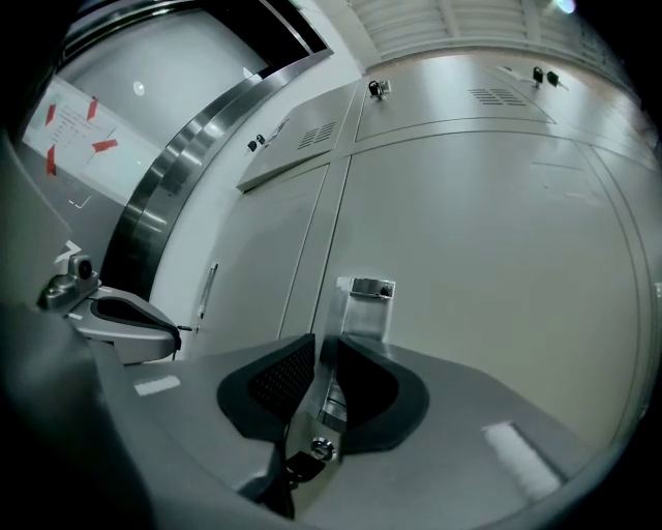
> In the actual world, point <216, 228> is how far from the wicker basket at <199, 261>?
No wicker basket in this image
> Do you see a handle anywhere?
Yes
